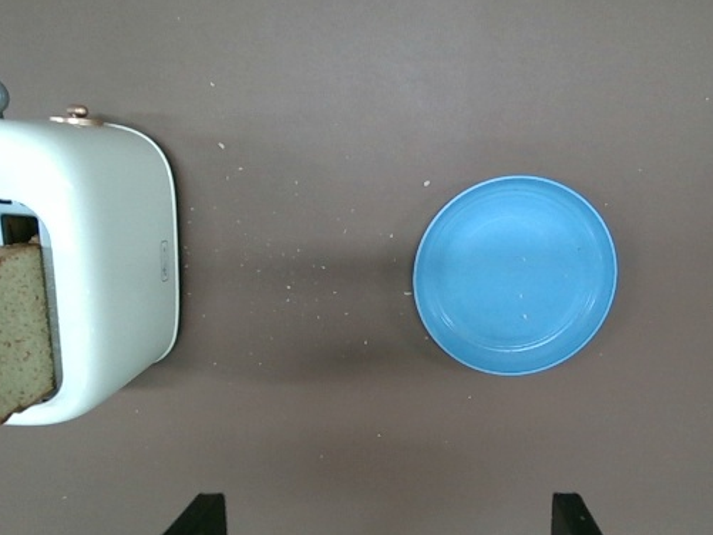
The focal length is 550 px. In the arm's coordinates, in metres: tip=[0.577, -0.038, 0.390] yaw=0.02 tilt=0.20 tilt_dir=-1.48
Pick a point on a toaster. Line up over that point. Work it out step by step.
Toaster: at (81, 182)
Going straight down, the gripper lands at: (408, 246)
Offset right in the picture ≈ -0.223 m
Offset up in the picture ≈ 0.080 m
Picture right, in the arm's axes = (cos(yaw), sin(yaw)) = (cos(0.02), sin(0.02)) = (1.000, 0.020)
Picture up, in the arm's axes = (-sin(yaw), cos(yaw)) = (-0.020, 1.000)
Move = offset right × picture right + offset up × picture up = -0.223 × (1.000, 0.020) + 0.080 × (-0.020, 1.000) = (-0.225, 0.076) m
Goal = tip + move = (0.577, -0.038) + (-0.225, 0.076) = (0.352, 0.038) m
Length of the move = √((-0.225)² + 0.076²) = 0.237 m
Lined up before moving (within 0.02 m)? 0.237 ≥ 0.02, so no
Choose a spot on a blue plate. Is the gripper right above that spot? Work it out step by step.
Blue plate: at (514, 282)
Going straight down, the gripper lands at: (408, 246)
Offset right in the picture ≈ 0.105 m
Offset up in the picture ≈ -0.038 m
Picture right, in the arm's axes = (cos(yaw), sin(yaw)) = (cos(0.02), sin(0.02)) = (1.000, 0.020)
Picture up, in the arm's axes = (-sin(yaw), cos(yaw)) = (-0.020, 1.000)
Move = offset right × picture right + offset up × picture up = 0.105 × (1.000, 0.020) + (-0.038) × (-0.020, 1.000) = (0.106, -0.036) m
Goal = tip + move = (0.577, -0.038) + (0.106, -0.036) = (0.683, -0.074) m
Length of the move = √(0.106² + (-0.036)²) = 0.112 m
Lined up (within 0.02 m)? 0.112 ≥ 0.02, so no
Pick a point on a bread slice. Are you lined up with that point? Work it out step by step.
Bread slice: at (9, 332)
Going straight down, the gripper lands at: (408, 246)
Offset right in the picture ≈ -0.259 m
Offset up in the picture ≈ -0.011 m
Picture right, in the arm's axes = (cos(yaw), sin(yaw)) = (cos(0.02), sin(0.02)) = (1.000, 0.020)
Picture up, in the arm's axes = (-sin(yaw), cos(yaw)) = (-0.020, 1.000)
Move = offset right × picture right + offset up × picture up = -0.259 × (1.000, 0.020) + (-0.011) × (-0.020, 1.000) = (-0.259, -0.016) m
Goal = tip + move = (0.577, -0.038) + (-0.259, -0.016) = (0.318, -0.054) m
Length of the move = √((-0.259)² + (-0.016)²) = 0.259 m
Lined up (within 0.02 m)? 0.259 ≥ 0.02, so no
